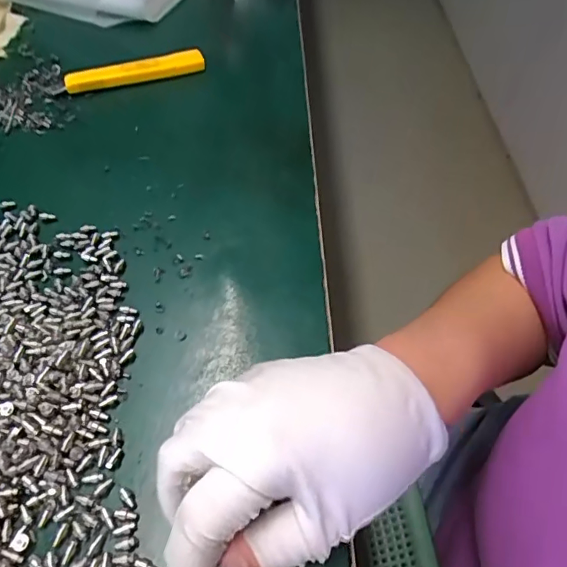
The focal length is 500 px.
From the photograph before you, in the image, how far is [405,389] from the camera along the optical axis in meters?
0.210

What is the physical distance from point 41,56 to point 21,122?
90mm

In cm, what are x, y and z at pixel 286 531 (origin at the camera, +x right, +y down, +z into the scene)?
(0.1, 9.6, 19.4)

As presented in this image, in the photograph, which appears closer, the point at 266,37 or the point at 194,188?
the point at 194,188

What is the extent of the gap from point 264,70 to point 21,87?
20.8 cm

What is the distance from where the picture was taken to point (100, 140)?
0.380m

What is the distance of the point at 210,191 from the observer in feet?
1.148

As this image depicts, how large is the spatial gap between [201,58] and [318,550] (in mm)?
388

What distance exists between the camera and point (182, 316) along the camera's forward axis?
0.290 m

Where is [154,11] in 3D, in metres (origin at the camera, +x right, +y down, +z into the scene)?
(-0.120, -0.253, 0.466)

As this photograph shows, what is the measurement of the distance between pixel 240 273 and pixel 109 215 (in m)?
0.100

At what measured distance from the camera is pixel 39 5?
0.482 metres

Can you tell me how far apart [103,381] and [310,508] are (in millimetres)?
132

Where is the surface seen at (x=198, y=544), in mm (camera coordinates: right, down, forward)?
(-31, 95, 183)

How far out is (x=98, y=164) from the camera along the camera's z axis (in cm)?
36.6

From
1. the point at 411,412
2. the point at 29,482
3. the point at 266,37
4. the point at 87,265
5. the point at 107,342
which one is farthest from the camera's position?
the point at 266,37

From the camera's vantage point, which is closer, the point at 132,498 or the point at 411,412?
the point at 411,412

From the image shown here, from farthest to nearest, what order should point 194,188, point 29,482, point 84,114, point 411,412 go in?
point 84,114 → point 194,188 → point 29,482 → point 411,412

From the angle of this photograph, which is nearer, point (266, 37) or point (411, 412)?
point (411, 412)

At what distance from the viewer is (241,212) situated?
33.8cm

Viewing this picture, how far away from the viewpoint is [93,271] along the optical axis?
0.304m

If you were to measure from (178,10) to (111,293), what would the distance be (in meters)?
0.329

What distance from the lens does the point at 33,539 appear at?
0.223m
